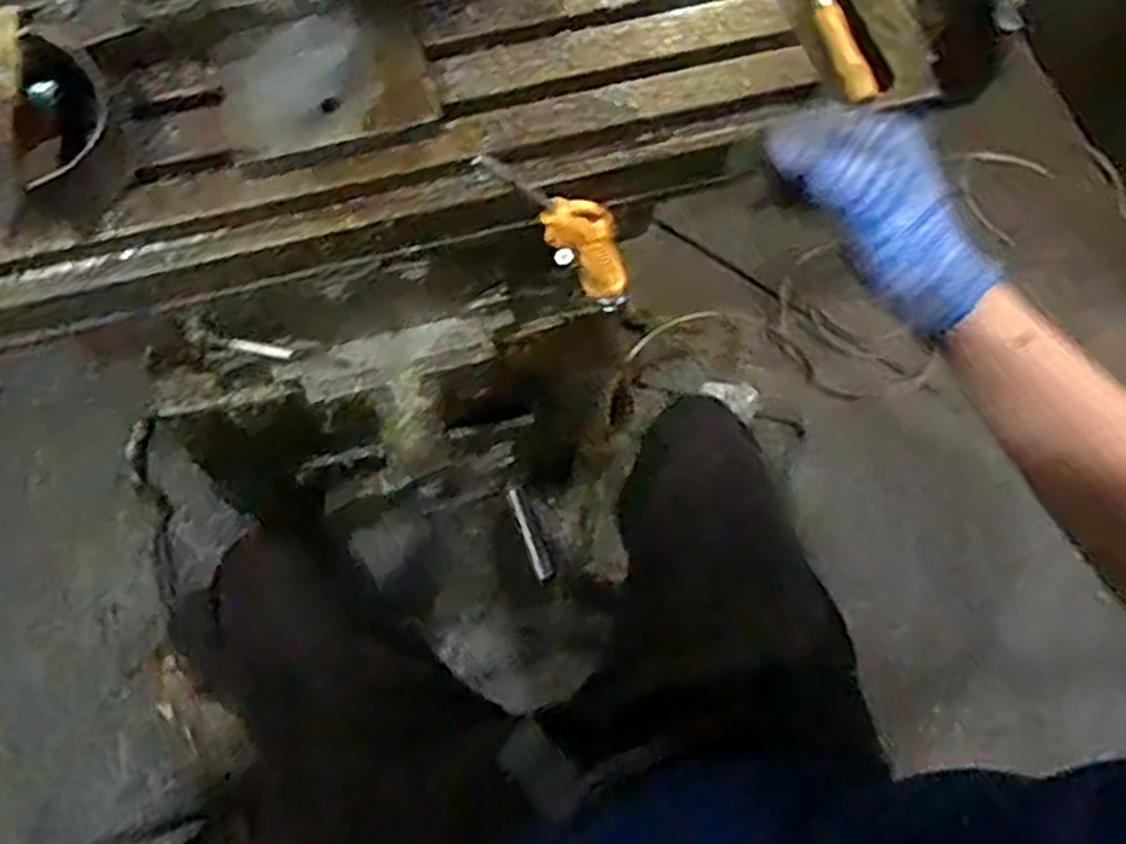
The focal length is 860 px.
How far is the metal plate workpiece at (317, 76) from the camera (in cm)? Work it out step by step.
Edge pixels: (222, 108), (427, 63)
Physical span ≈ 13.4 cm
Apparent span = √((427 − 222)² + (108 − 63)²) = 210 px
Depth = focal length × physical span ÷ apparent span = 860 × 13.4 ÷ 210 = 54.9 cm
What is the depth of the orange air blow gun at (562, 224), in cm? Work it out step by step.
Edge pixels: (487, 151), (615, 306)
Physical span ≈ 13.6 cm
Apparent span = √((615 − 487)² + (306 − 151)²) = 201 px
Depth = focal length × physical span ÷ apparent span = 860 × 13.6 ÷ 201 = 58.2 cm
